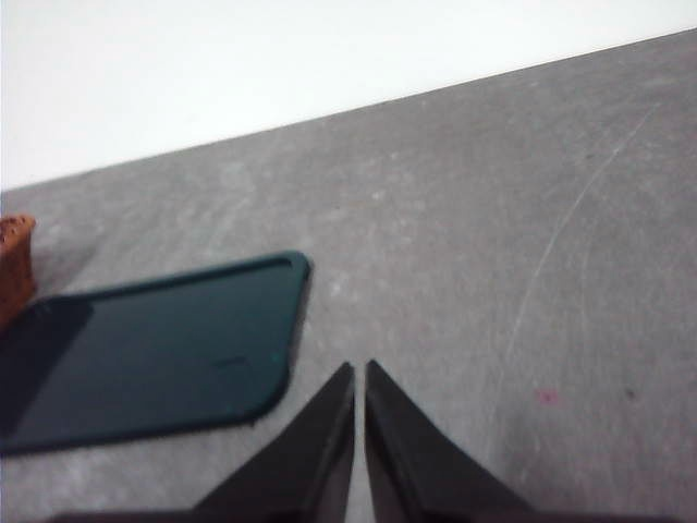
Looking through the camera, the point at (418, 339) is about 30 centimetres away.
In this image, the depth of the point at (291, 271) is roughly 38 centimetres.
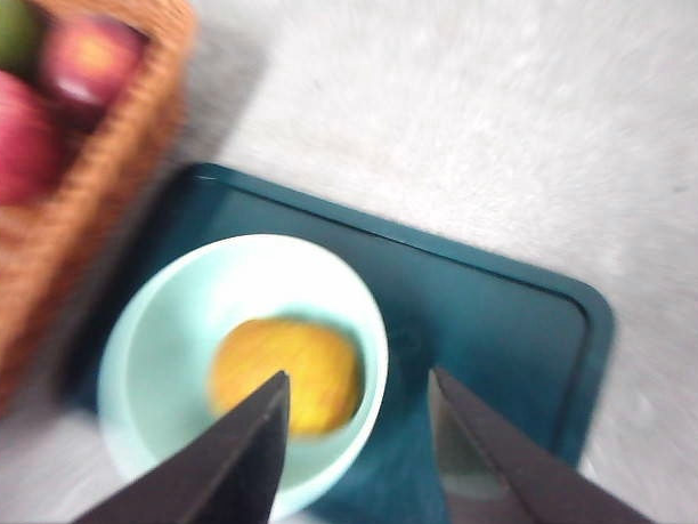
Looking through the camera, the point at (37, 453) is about 28 centimetres away.
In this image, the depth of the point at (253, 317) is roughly 26 centimetres.
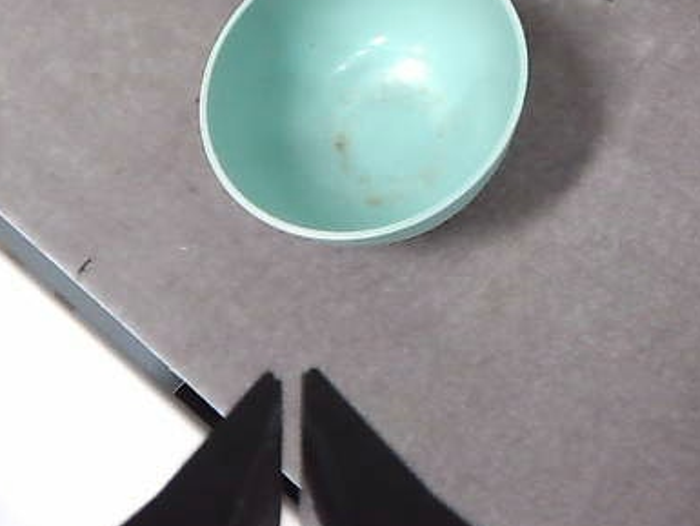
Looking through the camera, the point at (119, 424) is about 34 centimetres away.
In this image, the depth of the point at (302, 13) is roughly 32 centimetres.
